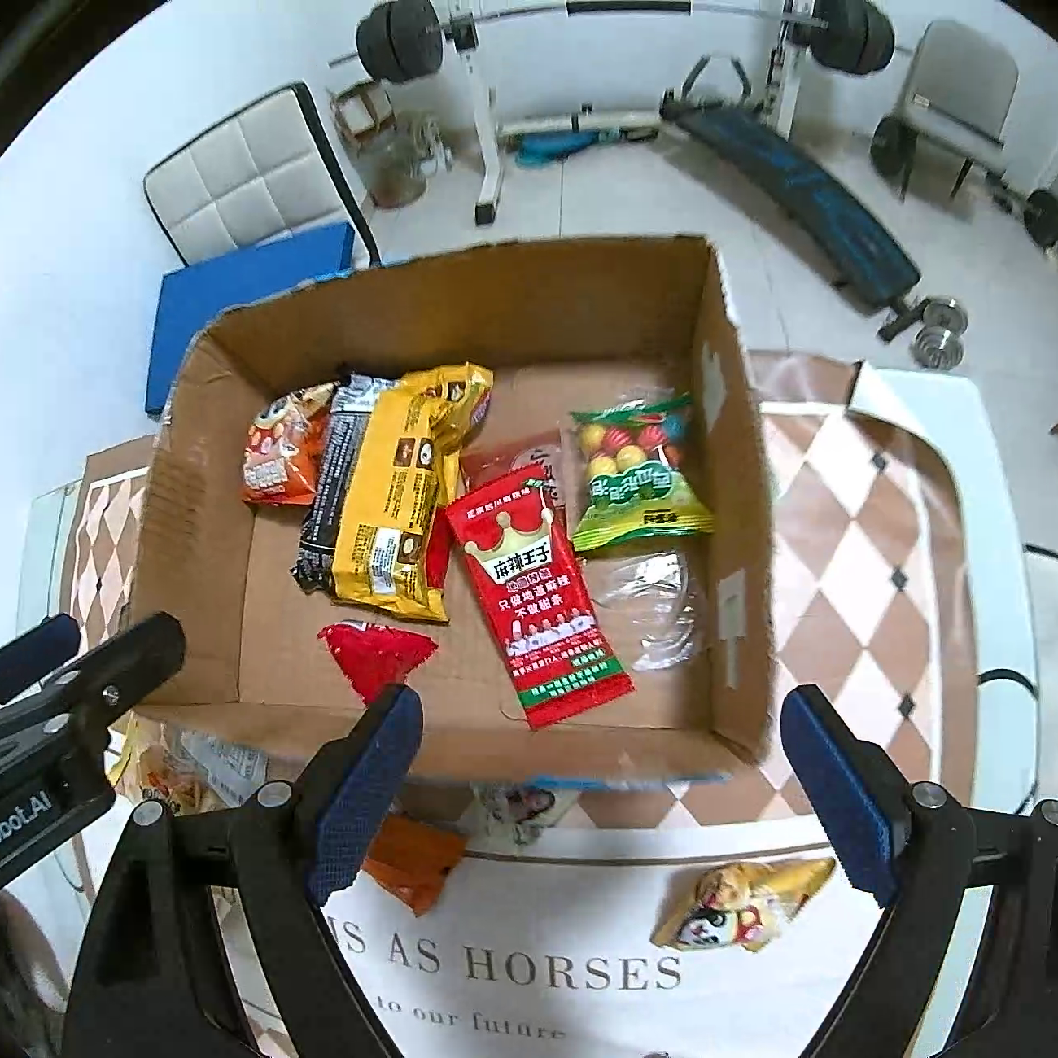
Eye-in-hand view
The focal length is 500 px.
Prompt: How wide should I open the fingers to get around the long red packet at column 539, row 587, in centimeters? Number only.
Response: 5.9

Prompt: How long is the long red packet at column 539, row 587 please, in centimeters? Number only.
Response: 14.2

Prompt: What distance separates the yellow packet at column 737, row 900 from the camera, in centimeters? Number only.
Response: 22.0

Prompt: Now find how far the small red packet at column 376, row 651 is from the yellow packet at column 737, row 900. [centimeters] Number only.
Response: 24.8

